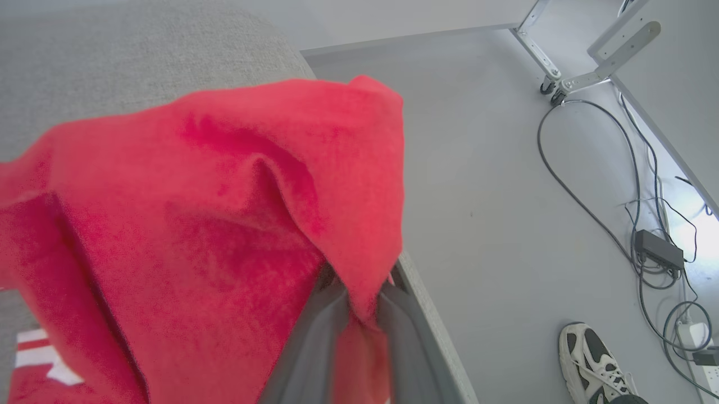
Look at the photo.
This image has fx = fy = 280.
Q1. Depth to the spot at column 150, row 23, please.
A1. 243 mm.

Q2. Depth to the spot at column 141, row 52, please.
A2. 224 mm.

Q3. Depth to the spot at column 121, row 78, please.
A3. 206 mm.

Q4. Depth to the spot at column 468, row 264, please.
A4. 497 mm.

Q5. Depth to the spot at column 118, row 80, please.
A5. 204 mm.

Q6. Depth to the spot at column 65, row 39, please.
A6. 213 mm.

